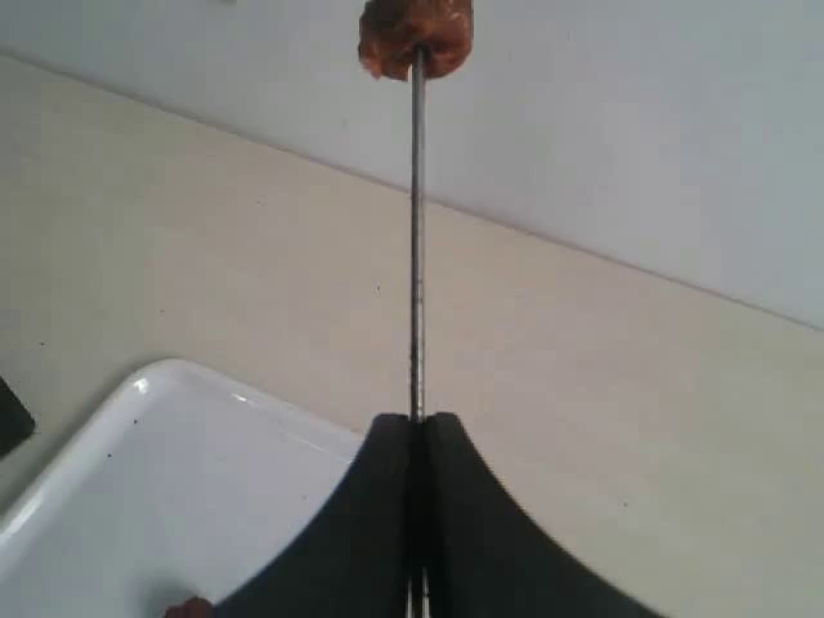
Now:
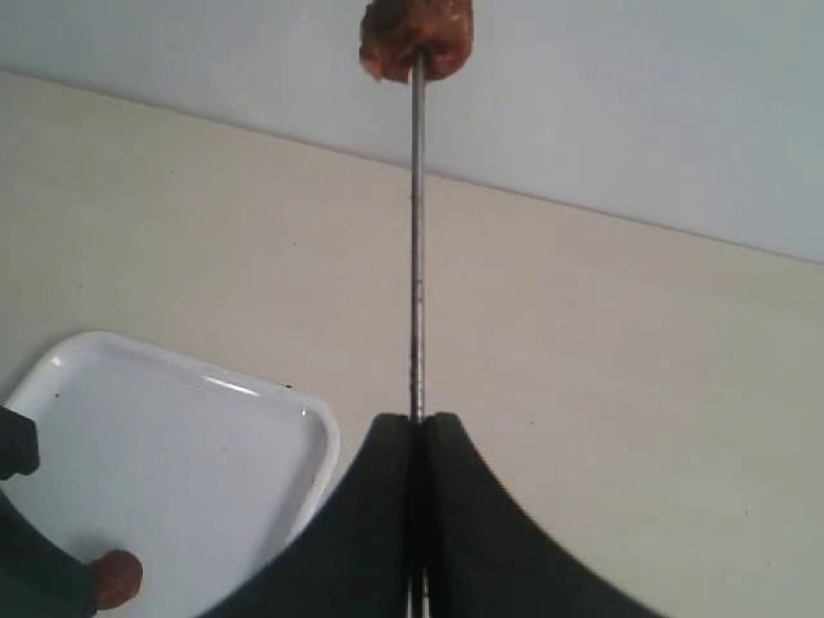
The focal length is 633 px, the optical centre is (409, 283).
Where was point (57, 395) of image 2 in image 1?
[135, 422]
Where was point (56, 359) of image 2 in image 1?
[139, 384]
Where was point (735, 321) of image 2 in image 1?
out of view
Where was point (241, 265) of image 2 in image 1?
[322, 305]
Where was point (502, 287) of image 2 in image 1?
[590, 355]
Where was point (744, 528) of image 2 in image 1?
out of view
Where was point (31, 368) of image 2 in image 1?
[109, 391]
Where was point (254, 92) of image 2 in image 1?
[345, 132]
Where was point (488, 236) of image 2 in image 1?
[574, 299]
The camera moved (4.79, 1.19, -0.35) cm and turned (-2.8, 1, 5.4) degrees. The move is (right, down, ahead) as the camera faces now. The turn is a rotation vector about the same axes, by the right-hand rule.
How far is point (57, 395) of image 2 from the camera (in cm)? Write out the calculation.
Same point in image 1: (135, 422)
Lens distortion: small
Without the rotation = (135, 422) rotated by (2.8, -1, -5.4) degrees = (138, 416)
Disparity in x = 138 − 57 = 81 px
Pixels from centre = 138 − 409 = -271 px
Depth = (focal length × move right − pixels from centre × move ahead) / disparity = (633 × 4.79 − (-271) × (-0.35)) / 81 = (3032.07 − 94.85) / 81 = 2937.22 / 81 = 36.3 cm
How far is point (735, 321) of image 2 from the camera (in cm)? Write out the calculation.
Same point in image 1: out of view, so can't triangulate
Depth ≈ 36.1 cm
